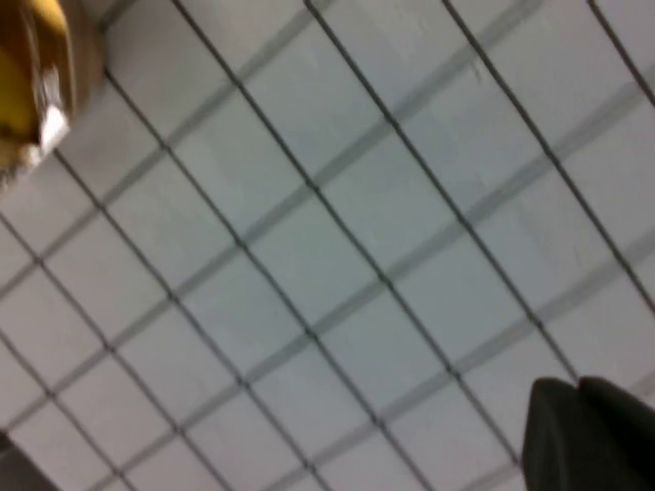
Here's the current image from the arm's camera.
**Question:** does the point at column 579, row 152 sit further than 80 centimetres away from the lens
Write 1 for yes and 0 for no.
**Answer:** 0

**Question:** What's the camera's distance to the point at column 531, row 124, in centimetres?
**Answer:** approx. 34.5 centimetres

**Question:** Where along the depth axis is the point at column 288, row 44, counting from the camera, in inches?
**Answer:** approx. 13.8 inches

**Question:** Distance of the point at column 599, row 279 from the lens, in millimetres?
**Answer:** approx. 363 millimetres

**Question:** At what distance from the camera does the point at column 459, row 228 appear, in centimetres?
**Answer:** approx. 36.6 centimetres

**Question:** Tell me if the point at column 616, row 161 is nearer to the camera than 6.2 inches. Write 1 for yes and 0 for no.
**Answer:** 0

